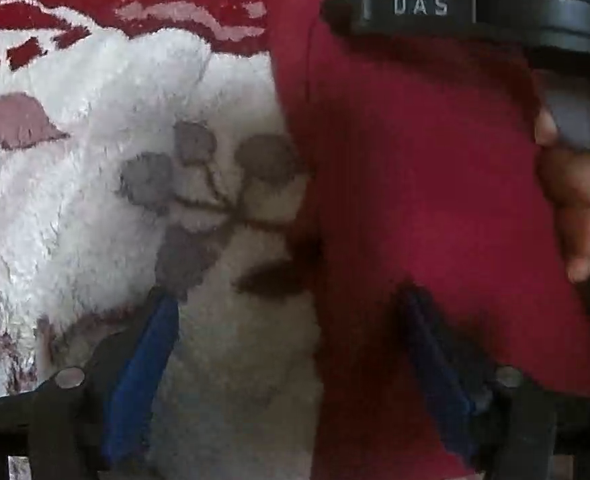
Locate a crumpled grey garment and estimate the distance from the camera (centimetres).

Not in view

Compute the depth of the red garment at (431, 219) in camera coordinates. [centimetres]

13 cm

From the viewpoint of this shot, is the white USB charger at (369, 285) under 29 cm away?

White USB charger not visible

